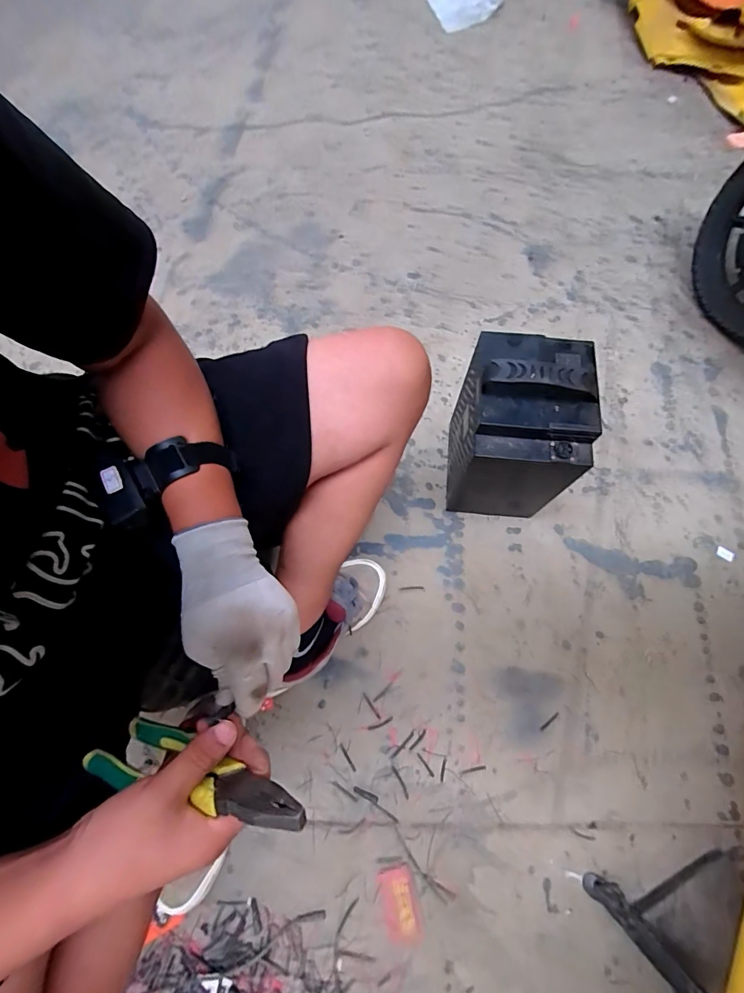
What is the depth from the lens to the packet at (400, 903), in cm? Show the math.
Edges: (392, 865), (406, 943)
Real size parallel to the image plane: about 10.9 cm
Size in the image = sqrt((406 - 392)^2 + (943 - 865)^2) = 79 px
Focal length: about 430 px
Distance from the camera = focal length * real size / size in the image = 430 * 10.9 / 79 = 59.3 cm
